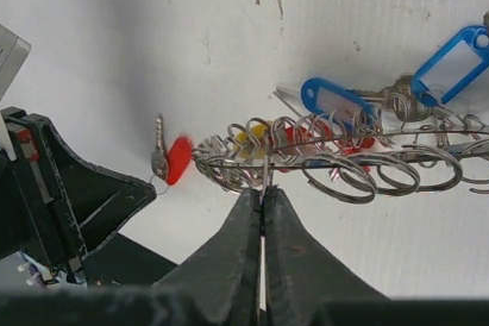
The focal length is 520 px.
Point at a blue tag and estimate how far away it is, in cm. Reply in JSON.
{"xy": [455, 66], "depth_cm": 25.2}
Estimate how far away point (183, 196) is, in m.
0.418
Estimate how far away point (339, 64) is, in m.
0.292
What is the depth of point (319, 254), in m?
0.094
